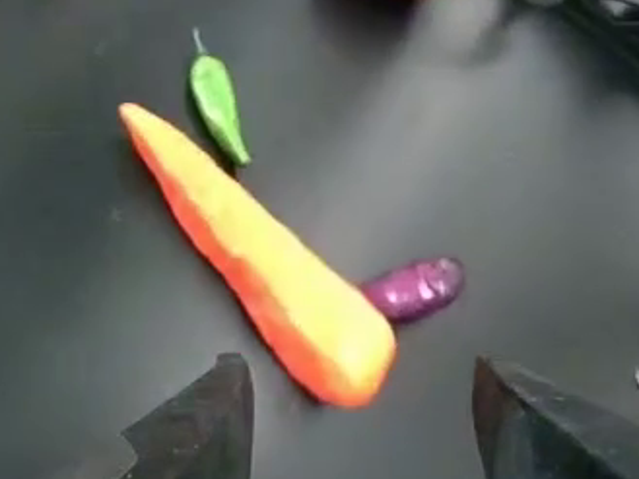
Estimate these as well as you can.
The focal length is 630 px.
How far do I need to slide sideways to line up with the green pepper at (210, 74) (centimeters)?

Left by 5.2 cm

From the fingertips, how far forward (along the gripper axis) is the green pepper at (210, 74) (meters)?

0.181 m

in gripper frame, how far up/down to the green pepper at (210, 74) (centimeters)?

Up by 4.3 cm

